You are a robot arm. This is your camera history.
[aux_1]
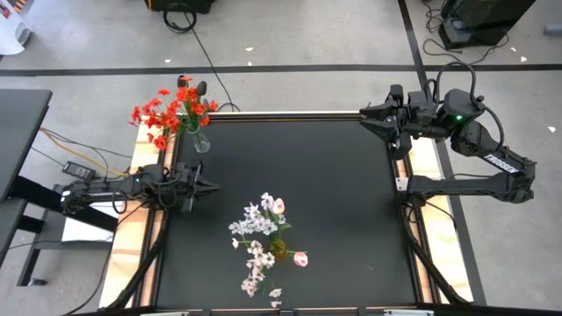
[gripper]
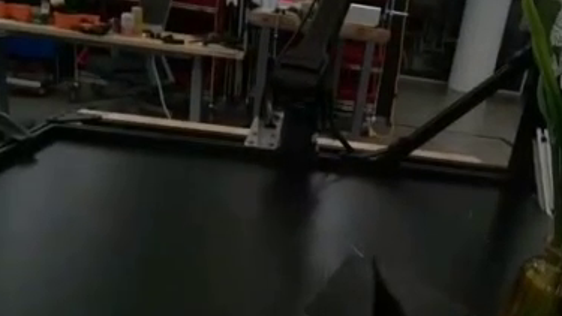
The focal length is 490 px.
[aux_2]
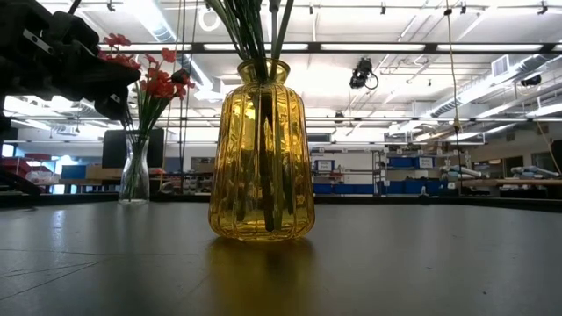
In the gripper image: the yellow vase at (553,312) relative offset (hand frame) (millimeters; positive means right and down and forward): [132, 122, 169]
